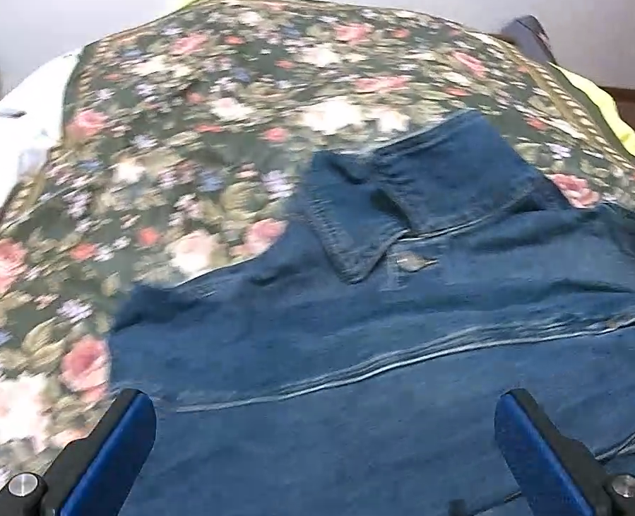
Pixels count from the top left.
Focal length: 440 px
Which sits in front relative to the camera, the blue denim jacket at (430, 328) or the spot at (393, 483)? Pretty sure it's the spot at (393, 483).
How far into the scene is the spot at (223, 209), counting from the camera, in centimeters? I'd say 38.2 centimeters.
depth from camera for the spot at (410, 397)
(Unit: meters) Approximately 0.230 meters.
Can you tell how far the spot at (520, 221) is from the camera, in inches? 12.0 inches or so.
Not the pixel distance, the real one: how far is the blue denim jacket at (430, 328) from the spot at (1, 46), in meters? I'd say 1.700 meters.
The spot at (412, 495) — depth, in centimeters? Around 19.3 centimeters.
